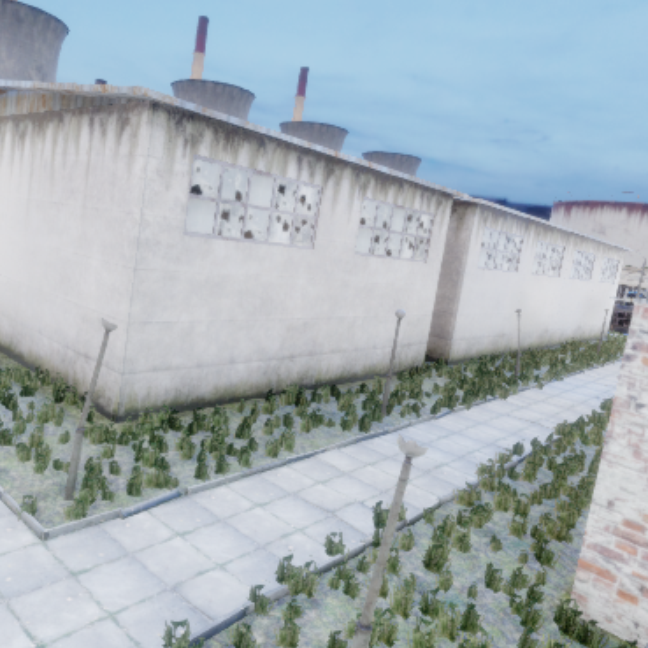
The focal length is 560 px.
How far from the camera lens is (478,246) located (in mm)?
29130

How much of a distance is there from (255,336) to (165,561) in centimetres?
913

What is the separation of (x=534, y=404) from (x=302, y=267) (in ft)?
38.1

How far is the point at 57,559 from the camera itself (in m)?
8.16

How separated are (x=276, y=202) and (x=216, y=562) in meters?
24.9

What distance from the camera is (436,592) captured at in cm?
897

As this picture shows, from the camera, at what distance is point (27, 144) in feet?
53.9

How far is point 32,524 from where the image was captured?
8.67 m

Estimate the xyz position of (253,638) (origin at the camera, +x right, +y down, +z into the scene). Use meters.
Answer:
(-0.98, 4.12, 7.62)

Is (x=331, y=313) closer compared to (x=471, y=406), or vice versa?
(x=331, y=313)

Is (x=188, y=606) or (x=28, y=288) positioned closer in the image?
(x=188, y=606)

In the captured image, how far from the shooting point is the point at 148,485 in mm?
10857

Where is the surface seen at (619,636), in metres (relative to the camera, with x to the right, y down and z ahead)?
(4.30, 4.65, 9.63)

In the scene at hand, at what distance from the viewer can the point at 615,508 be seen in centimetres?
957

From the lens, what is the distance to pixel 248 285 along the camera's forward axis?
16509 mm

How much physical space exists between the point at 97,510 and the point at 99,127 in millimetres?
9748

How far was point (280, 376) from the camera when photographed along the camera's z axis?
18663 mm

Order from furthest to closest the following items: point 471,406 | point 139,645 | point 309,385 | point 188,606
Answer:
point 471,406 > point 309,385 > point 188,606 > point 139,645

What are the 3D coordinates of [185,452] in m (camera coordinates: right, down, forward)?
(-3.16, 2.85, 12.45)

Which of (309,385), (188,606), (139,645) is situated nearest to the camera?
(139,645)

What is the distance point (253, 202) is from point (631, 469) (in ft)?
86.7

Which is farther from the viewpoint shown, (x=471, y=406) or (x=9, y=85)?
(x=471, y=406)

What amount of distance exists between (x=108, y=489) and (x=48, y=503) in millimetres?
1054
